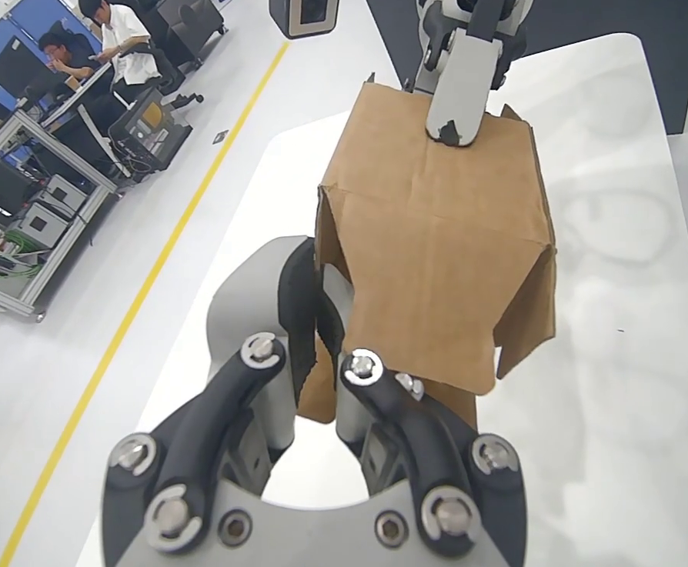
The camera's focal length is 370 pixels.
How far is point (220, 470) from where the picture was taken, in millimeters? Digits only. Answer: 70
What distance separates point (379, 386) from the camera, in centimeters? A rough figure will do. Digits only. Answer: 8
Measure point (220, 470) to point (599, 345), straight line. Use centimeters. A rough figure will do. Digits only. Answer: 32
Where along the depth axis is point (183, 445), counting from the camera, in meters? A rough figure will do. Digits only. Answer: 0.07
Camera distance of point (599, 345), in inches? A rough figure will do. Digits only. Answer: 12
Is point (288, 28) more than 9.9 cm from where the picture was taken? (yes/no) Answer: yes
